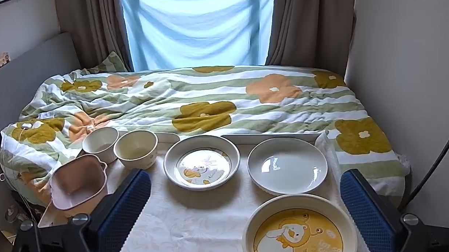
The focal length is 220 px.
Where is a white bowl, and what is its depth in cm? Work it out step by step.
Position in the image: (200, 162)
Edges: (163, 162), (239, 162)
Apparent size = 239 - 163 = 76 px
Real size: about 17.5 cm
Distance from the camera = focal length * real size / apparent size = 220 * 17.5 / 76 = 50.7 cm
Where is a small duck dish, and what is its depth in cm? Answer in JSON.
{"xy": [299, 242], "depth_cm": 32.2}
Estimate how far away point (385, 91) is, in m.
1.048
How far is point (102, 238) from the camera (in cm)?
6.2
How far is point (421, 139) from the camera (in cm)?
71.7
